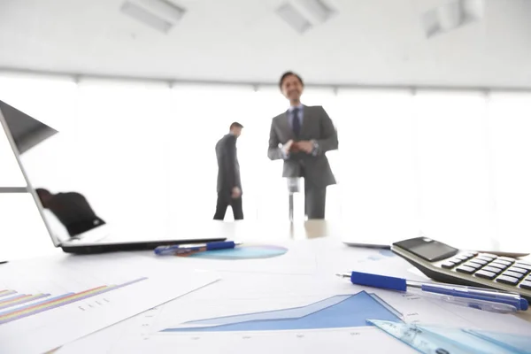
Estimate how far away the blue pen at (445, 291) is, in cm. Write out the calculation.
Edge pixels: (340, 276), (527, 302)
True span across the line of sight ≈ 20.0 cm
Span in pixels = √((527 - 340)² + (302 - 276)²) = 189 px
Focal length ≈ 290 px
Depth = focal length · true span / span in pixels = 290 · 20.0 / 189 = 30.7 cm
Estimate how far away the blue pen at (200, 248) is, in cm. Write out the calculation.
Edge pixels: (154, 252), (237, 245)
True span across the line of sight ≈ 17.6 cm
Span in pixels = √((237 - 154)² + (252 - 245)²) = 83 px
Depth = focal length · true span / span in pixels = 290 · 17.6 / 83 = 61.5 cm
